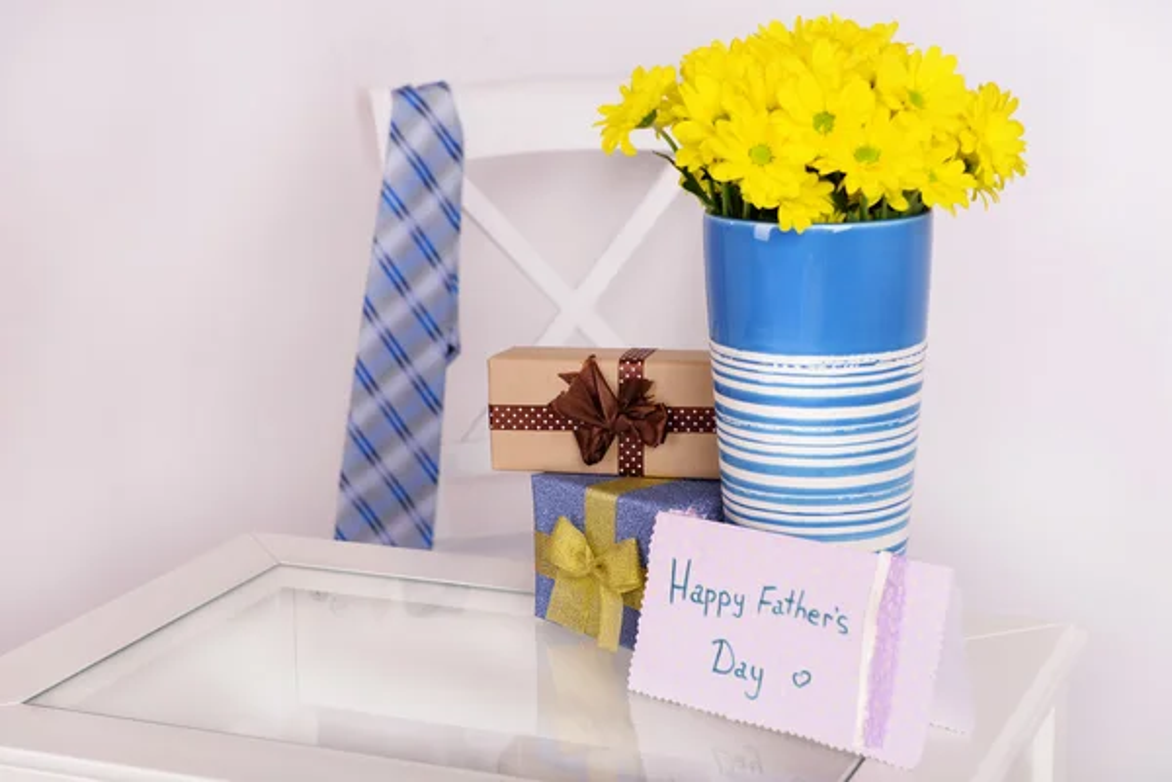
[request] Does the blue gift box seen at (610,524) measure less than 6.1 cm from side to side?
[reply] Nope.
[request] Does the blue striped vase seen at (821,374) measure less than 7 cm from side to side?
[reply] Nope.
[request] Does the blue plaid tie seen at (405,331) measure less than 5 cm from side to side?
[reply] Nope.
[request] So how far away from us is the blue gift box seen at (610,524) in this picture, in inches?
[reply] 62.3 in.
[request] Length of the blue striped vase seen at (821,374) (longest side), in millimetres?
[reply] 201 mm.
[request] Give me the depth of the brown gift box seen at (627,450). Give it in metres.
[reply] 1.617 m.
